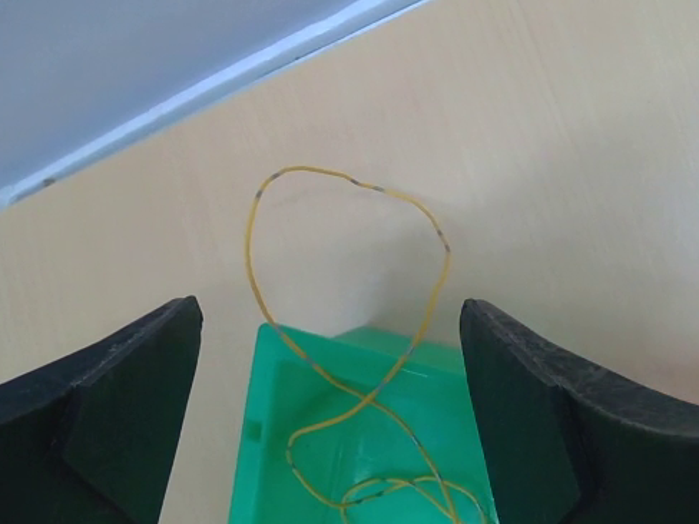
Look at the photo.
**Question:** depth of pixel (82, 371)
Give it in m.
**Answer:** The depth is 0.09 meters.

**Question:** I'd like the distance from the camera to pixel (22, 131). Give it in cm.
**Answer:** Roughly 27 centimeters from the viewpoint.

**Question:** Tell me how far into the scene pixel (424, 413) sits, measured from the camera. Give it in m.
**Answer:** Pixel (424, 413) sits about 0.24 meters away.

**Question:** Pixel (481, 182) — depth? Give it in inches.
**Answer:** I'd say 9 inches.

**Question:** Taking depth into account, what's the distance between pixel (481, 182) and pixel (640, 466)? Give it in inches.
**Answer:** About 7 inches.

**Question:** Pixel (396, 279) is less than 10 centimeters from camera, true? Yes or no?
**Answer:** no

